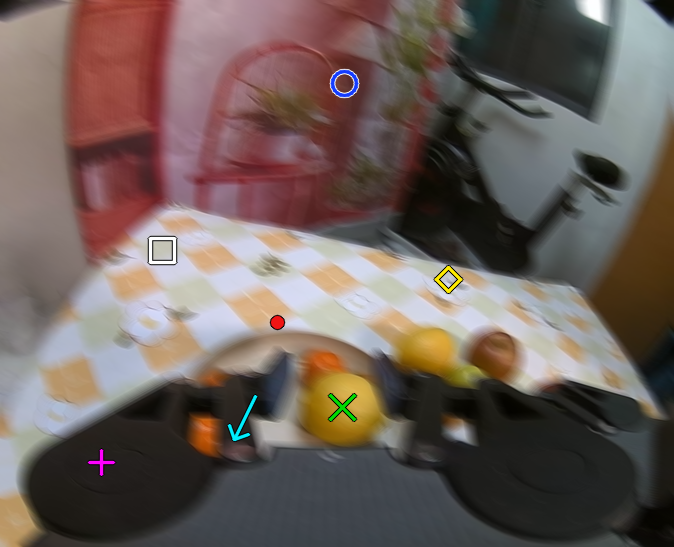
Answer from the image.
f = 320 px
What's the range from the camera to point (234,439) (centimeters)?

6.5 cm.

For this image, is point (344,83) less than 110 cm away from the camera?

Yes.

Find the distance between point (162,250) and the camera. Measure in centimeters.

38.1 cm.

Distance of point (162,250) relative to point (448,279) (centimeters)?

42.1 cm.

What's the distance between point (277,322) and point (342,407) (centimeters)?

14.8 cm.

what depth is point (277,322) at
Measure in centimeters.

32.8 cm.

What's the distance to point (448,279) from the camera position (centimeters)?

47.0 cm.

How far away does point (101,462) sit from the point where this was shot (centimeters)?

4.6 cm.

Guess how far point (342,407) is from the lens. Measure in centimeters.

20.1 cm.

